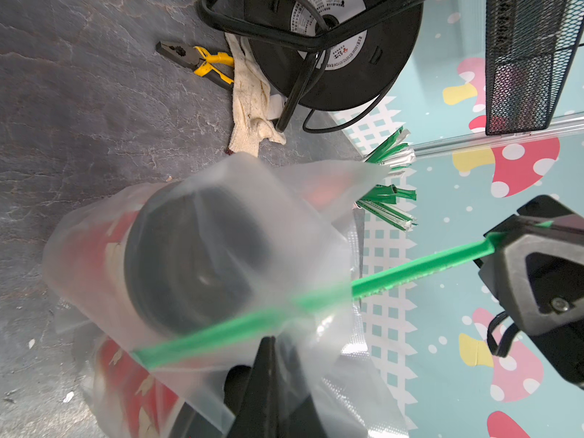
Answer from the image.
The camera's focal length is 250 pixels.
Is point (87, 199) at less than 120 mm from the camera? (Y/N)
N.
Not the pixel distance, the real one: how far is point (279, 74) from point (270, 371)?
408 mm.
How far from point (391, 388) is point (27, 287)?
891 mm.
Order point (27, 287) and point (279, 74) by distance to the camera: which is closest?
Point (27, 287).
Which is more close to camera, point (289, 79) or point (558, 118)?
Point (289, 79).
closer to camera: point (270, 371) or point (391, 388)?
Point (270, 371).
